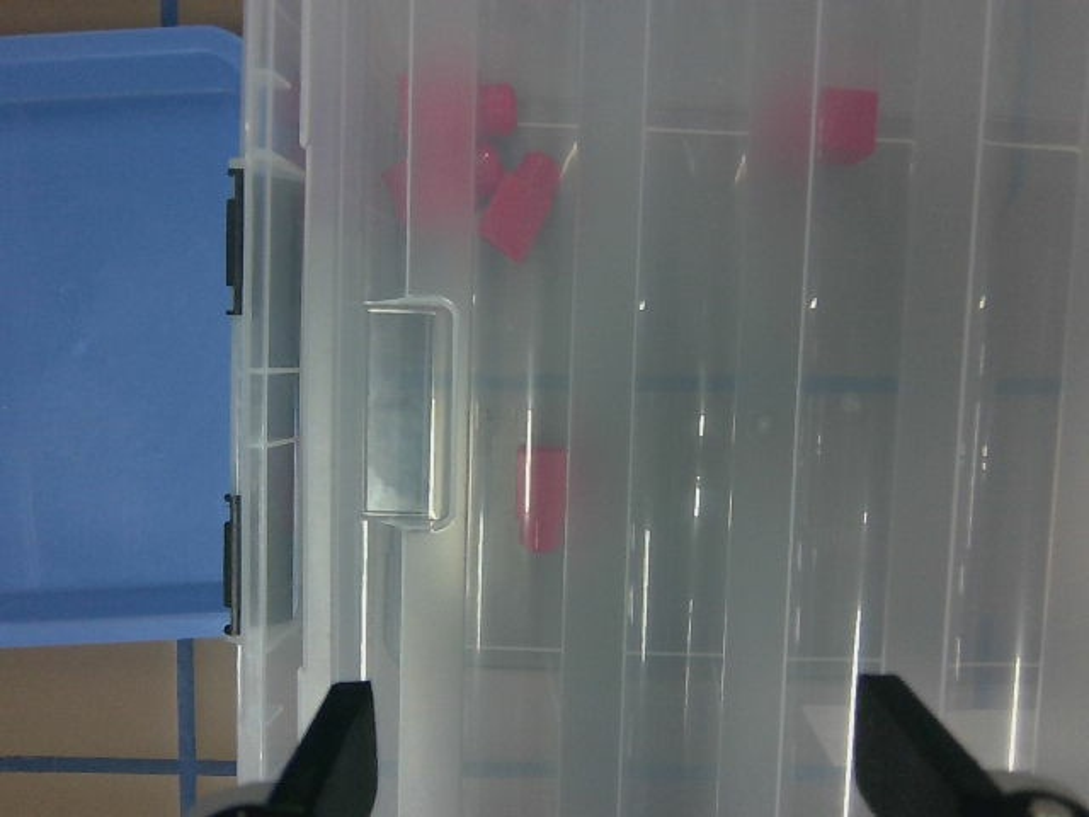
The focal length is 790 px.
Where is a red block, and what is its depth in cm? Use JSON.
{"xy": [513, 222], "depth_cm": 30.1}
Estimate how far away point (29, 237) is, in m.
0.45
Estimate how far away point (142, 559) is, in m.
0.47
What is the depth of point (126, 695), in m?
0.47
